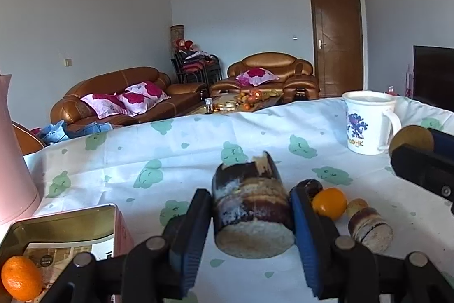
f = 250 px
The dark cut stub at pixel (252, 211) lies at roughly 10.0 centimetres from the camera.
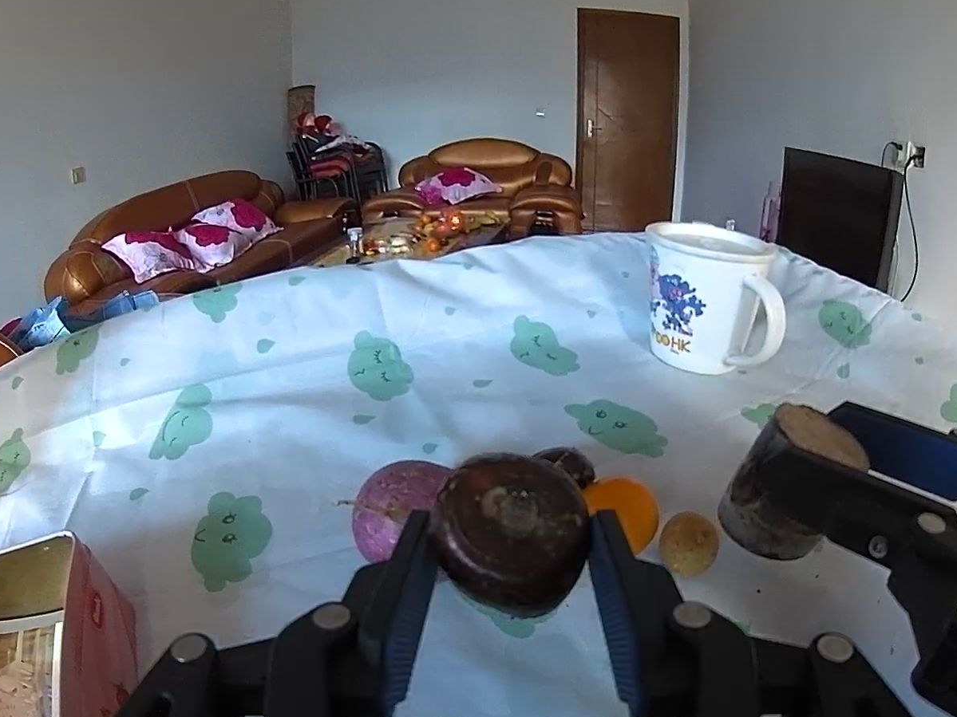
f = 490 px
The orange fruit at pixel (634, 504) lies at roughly 18.8 centimetres from the camera.
